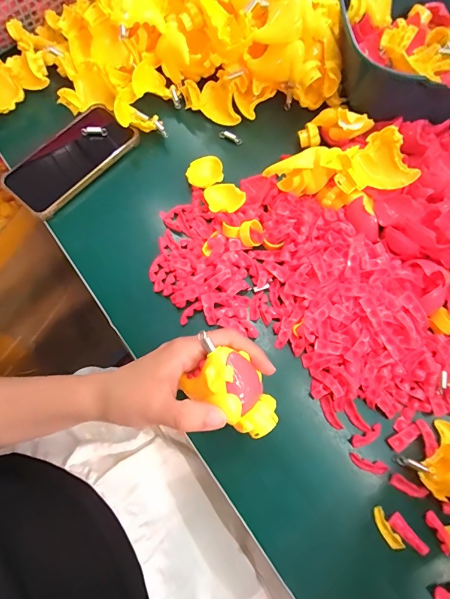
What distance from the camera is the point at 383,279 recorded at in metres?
0.314

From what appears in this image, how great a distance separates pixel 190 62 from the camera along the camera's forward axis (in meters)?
0.397

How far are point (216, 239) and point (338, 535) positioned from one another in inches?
10.74

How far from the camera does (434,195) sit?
1.096 ft

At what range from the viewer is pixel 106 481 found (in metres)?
0.342

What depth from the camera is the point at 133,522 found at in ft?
1.088

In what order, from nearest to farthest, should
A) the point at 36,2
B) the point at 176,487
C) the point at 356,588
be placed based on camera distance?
the point at 356,588 → the point at 176,487 → the point at 36,2

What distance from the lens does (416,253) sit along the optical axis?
1.061ft

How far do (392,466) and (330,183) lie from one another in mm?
265

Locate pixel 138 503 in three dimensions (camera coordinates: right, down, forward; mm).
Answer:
(-85, 200, 348)

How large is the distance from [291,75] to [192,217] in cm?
19.0

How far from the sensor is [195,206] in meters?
0.377

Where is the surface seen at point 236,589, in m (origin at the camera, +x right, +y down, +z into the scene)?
(0.010, 0.272, 0.334)

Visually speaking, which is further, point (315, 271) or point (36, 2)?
point (36, 2)

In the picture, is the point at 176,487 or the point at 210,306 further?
the point at 176,487

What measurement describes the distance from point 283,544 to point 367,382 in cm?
14.4

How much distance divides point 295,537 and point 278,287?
0.679ft

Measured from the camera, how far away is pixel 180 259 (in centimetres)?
34.9

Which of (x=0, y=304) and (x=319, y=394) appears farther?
(x=0, y=304)

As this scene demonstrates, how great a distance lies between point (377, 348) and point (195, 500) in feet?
0.764

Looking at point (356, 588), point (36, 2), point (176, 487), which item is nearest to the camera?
point (356, 588)

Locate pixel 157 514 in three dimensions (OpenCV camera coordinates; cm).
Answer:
(-6.7, 21.3, 35.1)

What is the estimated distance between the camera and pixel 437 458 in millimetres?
284
